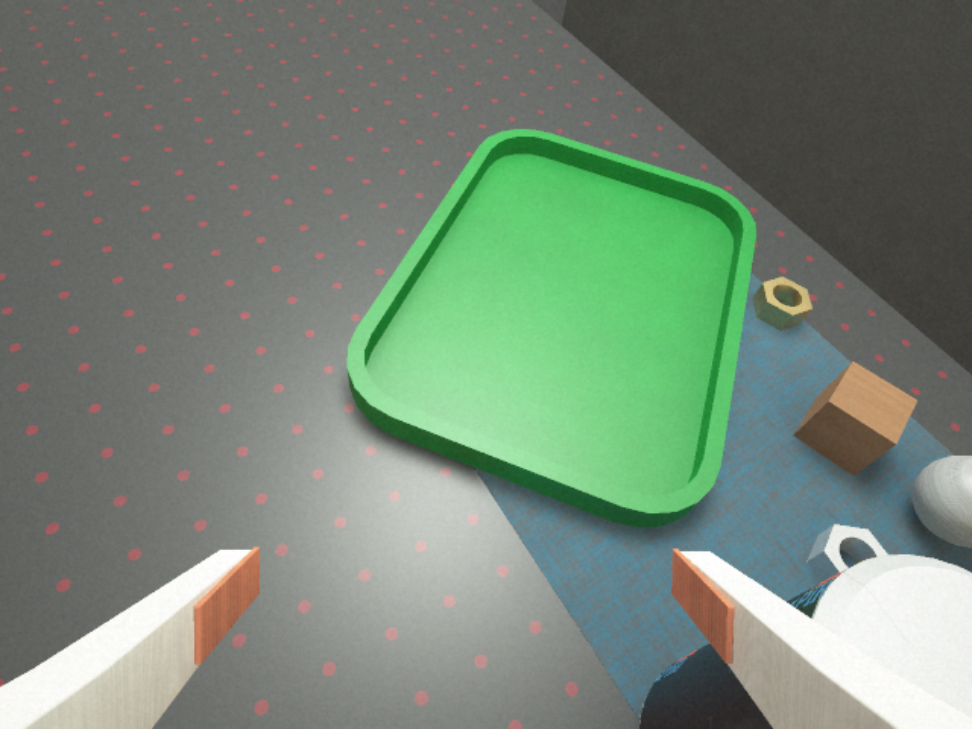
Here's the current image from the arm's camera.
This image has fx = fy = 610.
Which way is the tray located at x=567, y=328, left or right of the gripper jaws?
right
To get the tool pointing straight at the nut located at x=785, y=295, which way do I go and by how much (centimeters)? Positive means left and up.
(-18.3, 7.8)
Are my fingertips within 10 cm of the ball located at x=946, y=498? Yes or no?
No
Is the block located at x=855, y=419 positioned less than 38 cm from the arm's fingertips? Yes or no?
Yes
